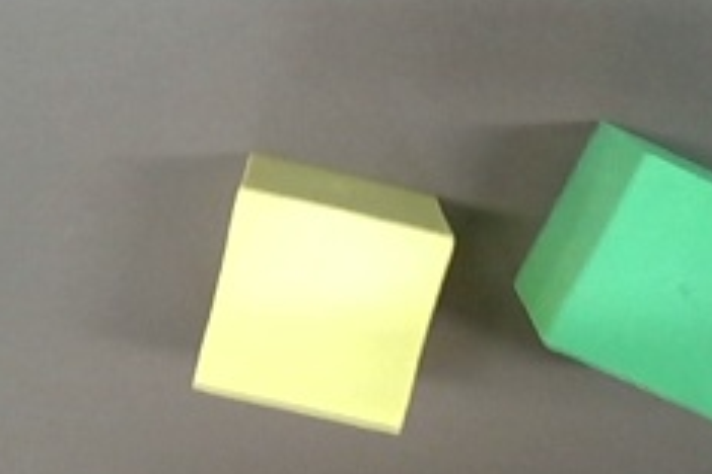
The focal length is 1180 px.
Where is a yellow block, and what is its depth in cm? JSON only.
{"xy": [330, 274], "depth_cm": 33.1}
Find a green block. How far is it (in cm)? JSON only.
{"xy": [661, 274], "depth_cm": 33.2}
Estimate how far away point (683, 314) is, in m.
0.334
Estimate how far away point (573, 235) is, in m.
0.354
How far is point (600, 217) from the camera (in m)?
0.337
